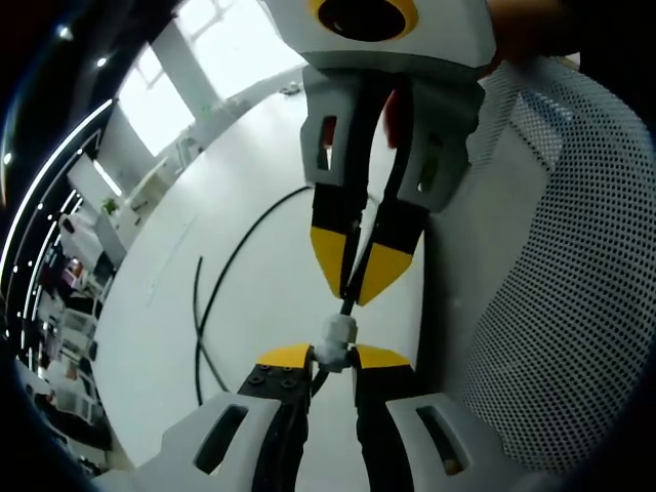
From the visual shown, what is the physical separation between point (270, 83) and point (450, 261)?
259.2 cm

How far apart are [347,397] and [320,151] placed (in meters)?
0.207

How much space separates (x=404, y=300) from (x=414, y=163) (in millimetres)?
169

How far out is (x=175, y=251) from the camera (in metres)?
0.459

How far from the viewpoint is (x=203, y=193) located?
62.1 centimetres

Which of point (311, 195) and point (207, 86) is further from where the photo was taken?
point (207, 86)

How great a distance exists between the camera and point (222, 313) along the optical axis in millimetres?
287

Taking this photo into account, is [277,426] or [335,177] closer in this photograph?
[277,426]

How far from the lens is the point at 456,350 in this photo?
168 mm

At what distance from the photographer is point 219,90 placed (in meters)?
1.868

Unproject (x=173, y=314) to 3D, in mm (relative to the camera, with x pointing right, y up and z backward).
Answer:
(-311, -124, -323)

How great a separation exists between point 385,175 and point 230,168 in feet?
1.864

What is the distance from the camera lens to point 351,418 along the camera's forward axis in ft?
0.527

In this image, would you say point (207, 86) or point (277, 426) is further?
point (207, 86)

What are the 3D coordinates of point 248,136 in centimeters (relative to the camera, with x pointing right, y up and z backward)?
(-39.5, 52.2, -84.6)

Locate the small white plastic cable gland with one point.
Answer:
[335,339]

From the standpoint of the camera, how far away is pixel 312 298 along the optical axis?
0.256 m

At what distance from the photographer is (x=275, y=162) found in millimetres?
534
